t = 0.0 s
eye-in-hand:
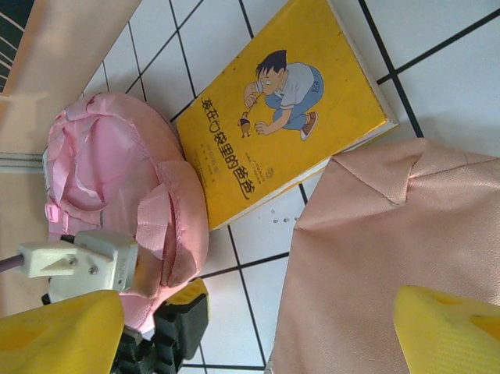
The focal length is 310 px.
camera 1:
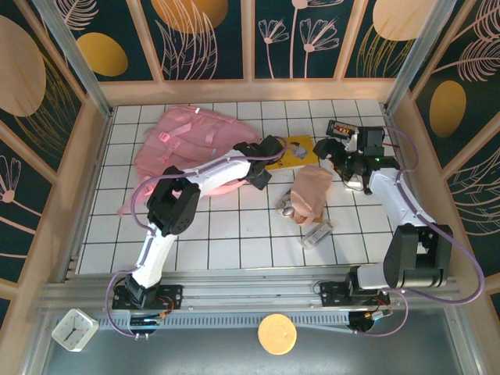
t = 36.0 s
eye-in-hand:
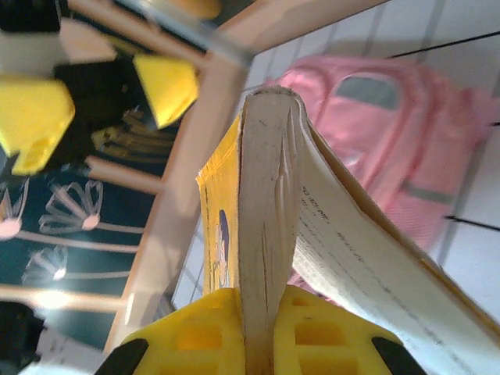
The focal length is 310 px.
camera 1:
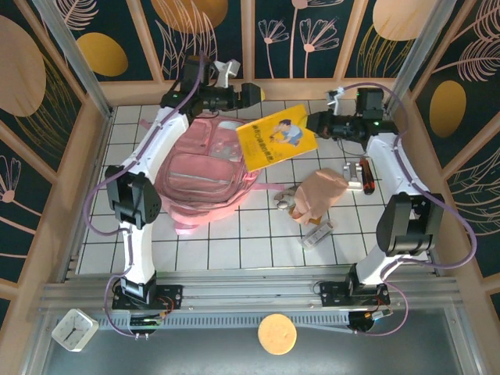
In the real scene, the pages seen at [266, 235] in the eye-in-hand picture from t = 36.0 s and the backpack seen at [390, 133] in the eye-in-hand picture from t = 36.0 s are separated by 0.296 m, point to point.
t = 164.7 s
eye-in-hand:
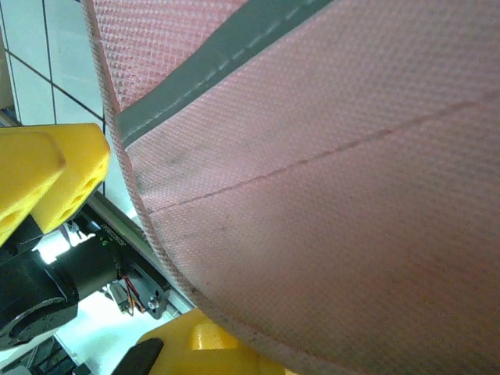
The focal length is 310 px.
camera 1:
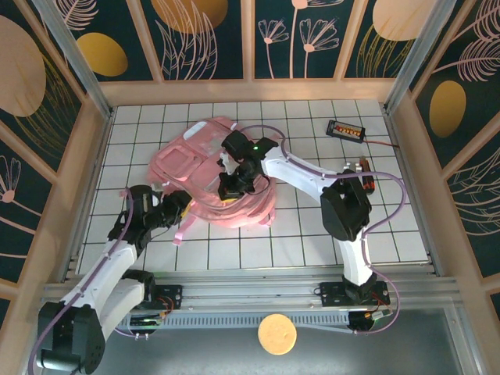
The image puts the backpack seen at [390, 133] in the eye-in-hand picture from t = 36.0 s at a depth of 0.319 m.
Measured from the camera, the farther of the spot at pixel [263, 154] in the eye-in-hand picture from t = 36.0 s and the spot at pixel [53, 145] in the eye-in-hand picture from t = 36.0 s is the spot at pixel [53, 145] in the eye-in-hand picture from t = 36.0 s.
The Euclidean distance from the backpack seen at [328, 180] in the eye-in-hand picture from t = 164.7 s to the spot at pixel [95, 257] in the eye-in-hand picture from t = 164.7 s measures 0.363 m.
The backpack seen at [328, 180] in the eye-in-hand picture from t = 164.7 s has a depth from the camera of 0.064 m.
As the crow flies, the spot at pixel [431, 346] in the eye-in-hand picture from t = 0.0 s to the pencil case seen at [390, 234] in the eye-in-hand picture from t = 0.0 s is 0.112 m.
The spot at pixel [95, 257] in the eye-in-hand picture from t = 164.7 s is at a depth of 0.358 m.
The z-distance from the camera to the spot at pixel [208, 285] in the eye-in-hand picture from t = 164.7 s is 0.076 m.
